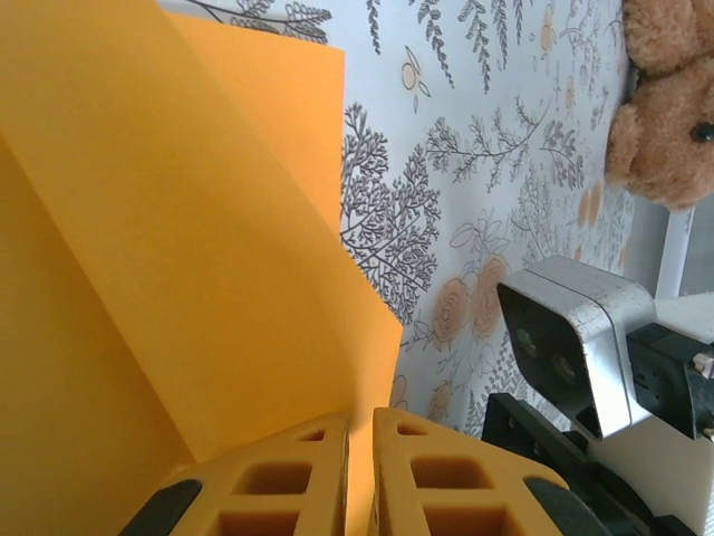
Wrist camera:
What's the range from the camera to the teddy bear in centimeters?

35.2

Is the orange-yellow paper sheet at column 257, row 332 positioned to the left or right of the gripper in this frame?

left

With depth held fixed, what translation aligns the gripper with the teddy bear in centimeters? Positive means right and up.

(24.5, 1.0)

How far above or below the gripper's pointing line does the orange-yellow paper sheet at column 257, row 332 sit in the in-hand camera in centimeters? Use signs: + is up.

2.8

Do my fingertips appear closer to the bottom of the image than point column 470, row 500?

no

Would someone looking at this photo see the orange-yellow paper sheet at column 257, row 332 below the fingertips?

no

